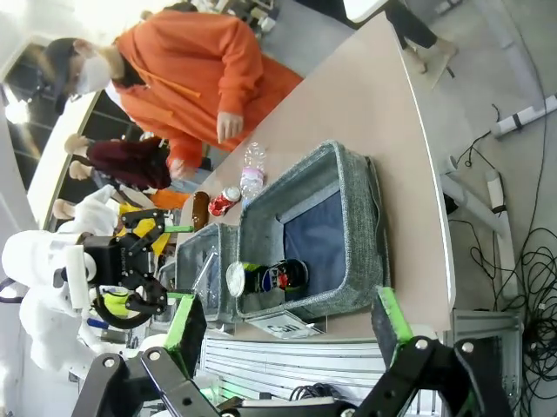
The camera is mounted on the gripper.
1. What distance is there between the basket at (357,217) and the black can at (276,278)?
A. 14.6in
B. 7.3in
B.
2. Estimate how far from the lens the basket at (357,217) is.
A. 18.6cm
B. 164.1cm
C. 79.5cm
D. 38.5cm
D.
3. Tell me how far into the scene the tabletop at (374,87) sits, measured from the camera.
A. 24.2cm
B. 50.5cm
B.
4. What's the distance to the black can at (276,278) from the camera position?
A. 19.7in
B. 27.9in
A.
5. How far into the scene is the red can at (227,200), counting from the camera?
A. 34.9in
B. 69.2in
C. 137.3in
A.
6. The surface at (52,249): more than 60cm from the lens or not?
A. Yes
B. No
B.
